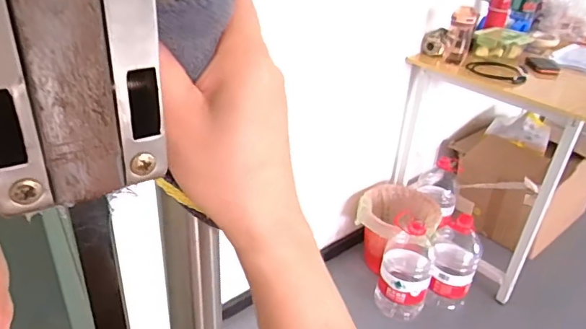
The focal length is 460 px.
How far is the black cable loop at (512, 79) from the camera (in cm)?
155.7
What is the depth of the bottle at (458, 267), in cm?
156.7
